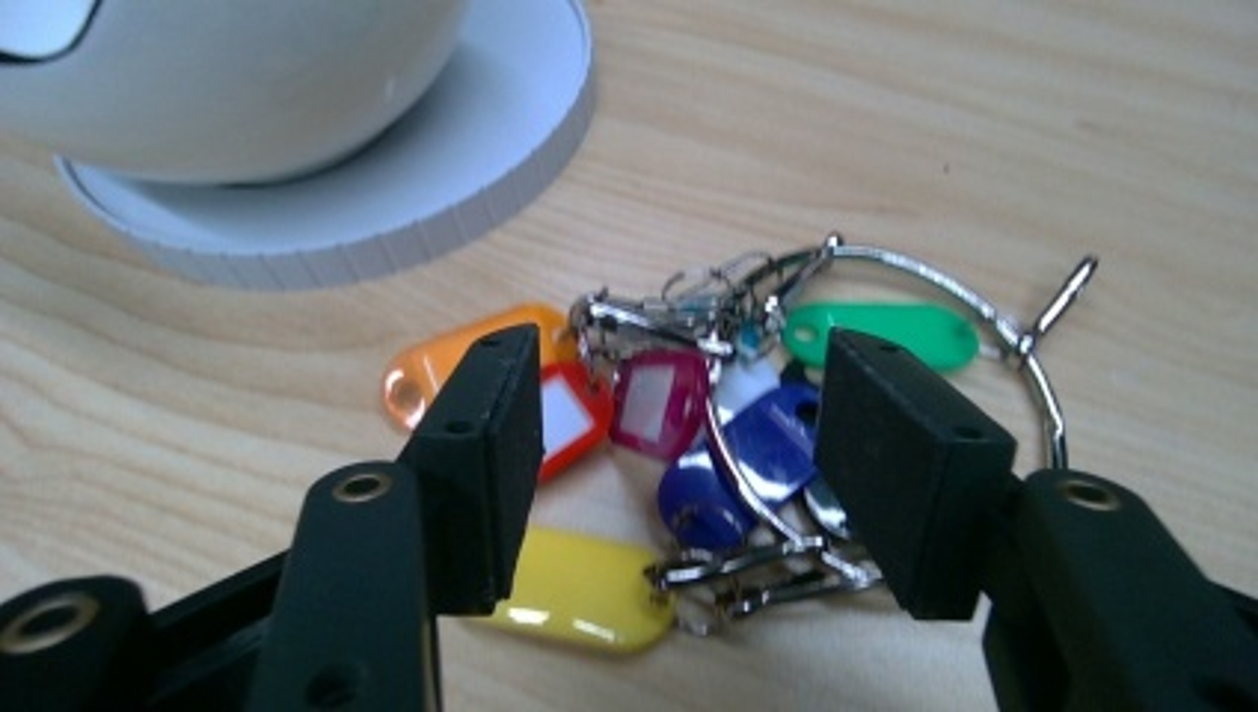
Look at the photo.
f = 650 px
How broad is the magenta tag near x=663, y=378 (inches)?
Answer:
Best guess: 0.8 in.
